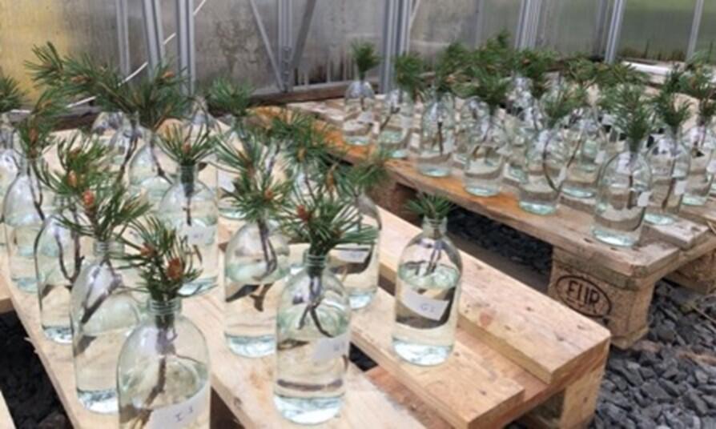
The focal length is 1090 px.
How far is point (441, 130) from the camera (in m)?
1.568
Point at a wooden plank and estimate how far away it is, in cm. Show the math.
Pixel: (507, 311)
Edge pixels: (382, 234), (579, 356)
Apparent size = sqrt((579 - 382)^2 + (356 - 234)^2) = 232 px
True size ≈ 23.8 cm
Depth = focal length * true size / apparent size = 1090 * 23.8 / 232 = 111.8 cm
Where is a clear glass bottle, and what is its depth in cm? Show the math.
Pixel: (100, 326)
Edge pixels: (95, 411), (105, 242)
Apparent size = sqrt((105 - 95)^2 + (411 - 242)^2) = 169 px
True size ≈ 14.5 cm
Depth = focal length * true size / apparent size = 1090 * 14.5 / 169 = 93.5 cm
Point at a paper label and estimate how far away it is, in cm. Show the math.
Pixel: (423, 304)
Edge pixels: (400, 294), (444, 313)
Apparent size = sqrt((444 - 400)^2 + (313 - 294)^2) = 48 px
True size ≈ 4.3 cm
Depth = focal length * true size / apparent size = 1090 * 4.3 / 48 = 97.6 cm
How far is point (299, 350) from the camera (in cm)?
91.6
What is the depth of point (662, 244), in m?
1.408
